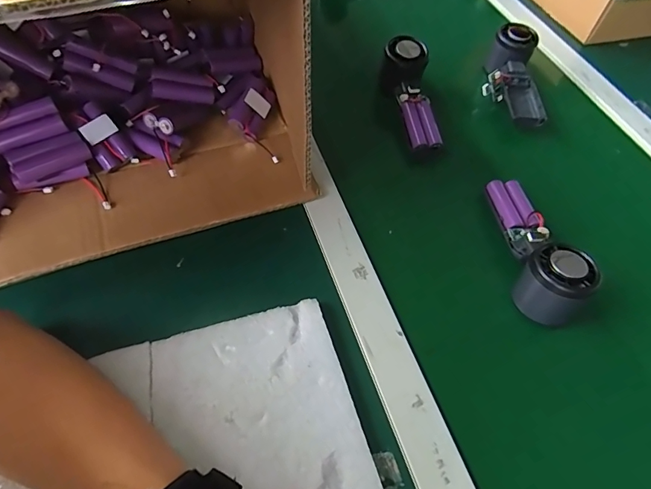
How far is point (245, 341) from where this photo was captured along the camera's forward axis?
0.340 m

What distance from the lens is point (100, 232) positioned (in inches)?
15.24

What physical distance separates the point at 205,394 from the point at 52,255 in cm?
19.2

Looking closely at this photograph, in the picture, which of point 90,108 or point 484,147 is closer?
point 90,108

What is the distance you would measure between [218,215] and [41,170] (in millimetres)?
167

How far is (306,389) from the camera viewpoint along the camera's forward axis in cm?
32.1

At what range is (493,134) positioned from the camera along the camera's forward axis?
576 mm

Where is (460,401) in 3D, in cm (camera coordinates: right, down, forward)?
(19.4, 22.5, 60.1)

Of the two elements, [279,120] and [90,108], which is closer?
[90,108]

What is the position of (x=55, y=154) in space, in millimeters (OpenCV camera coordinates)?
(-260, -86, 402)

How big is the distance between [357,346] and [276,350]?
68 millimetres

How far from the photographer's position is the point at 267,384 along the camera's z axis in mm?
320

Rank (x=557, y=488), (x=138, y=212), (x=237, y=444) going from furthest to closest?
(x=557, y=488), (x=138, y=212), (x=237, y=444)

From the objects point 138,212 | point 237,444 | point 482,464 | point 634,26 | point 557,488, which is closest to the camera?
point 237,444

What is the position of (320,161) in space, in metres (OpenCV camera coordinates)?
(-0.005, -0.092, 0.463)

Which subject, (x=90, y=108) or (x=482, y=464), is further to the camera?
(x=482, y=464)

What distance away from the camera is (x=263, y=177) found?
0.443 metres

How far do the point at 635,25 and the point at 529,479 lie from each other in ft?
2.228

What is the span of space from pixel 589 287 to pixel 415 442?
0.188 m

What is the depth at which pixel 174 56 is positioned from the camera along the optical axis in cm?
48.4

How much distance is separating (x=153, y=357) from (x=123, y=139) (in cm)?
23.4

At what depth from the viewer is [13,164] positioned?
386mm

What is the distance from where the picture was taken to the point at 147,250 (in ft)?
1.300
